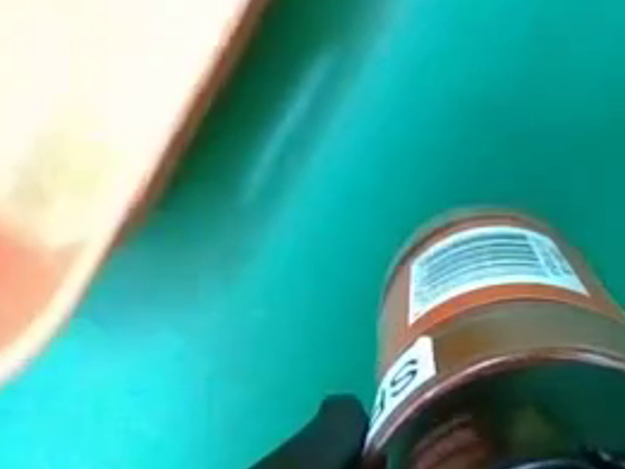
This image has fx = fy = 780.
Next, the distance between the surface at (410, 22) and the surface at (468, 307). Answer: 125 millimetres.
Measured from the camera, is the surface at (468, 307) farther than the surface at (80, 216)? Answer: No.
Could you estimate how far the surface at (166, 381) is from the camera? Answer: 223 millimetres.
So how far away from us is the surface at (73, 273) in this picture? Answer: 137 millimetres.
